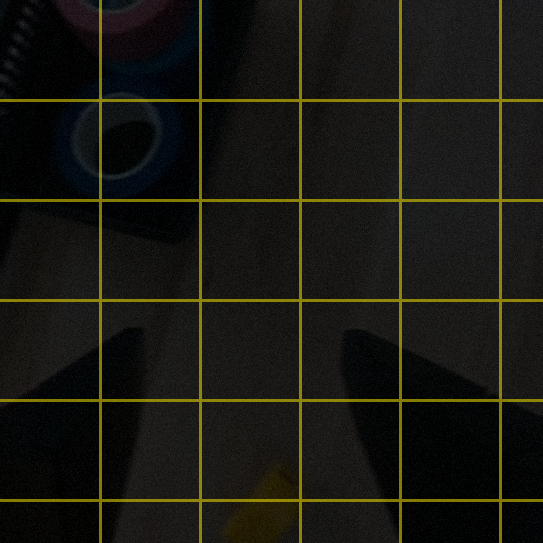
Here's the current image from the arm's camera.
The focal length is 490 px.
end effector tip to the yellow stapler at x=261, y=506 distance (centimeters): 11.8
